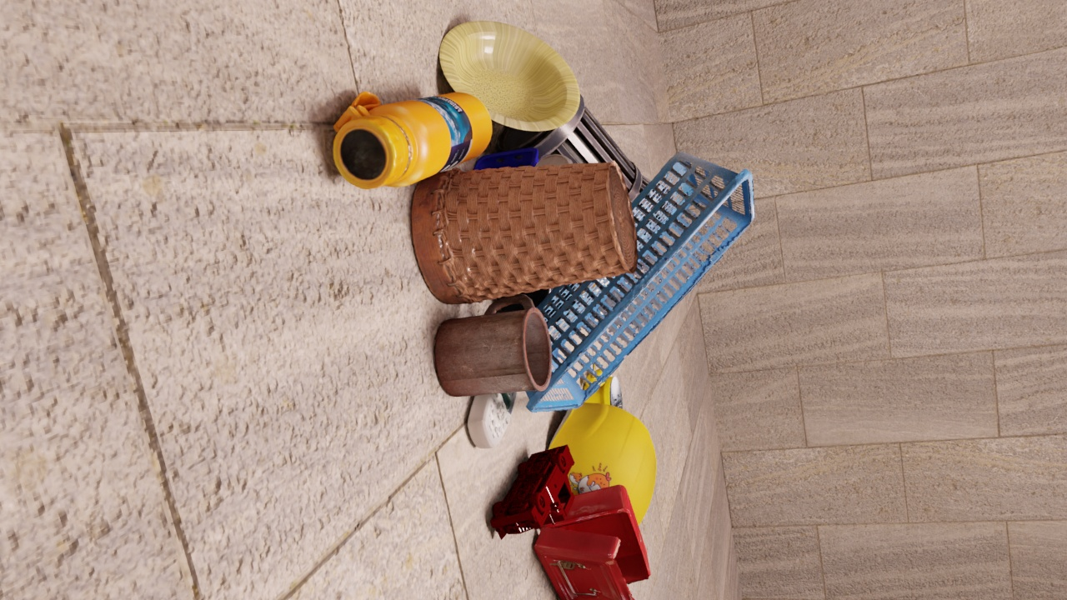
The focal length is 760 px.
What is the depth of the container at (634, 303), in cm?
96.4
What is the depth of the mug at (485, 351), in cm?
84.0
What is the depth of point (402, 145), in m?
0.714
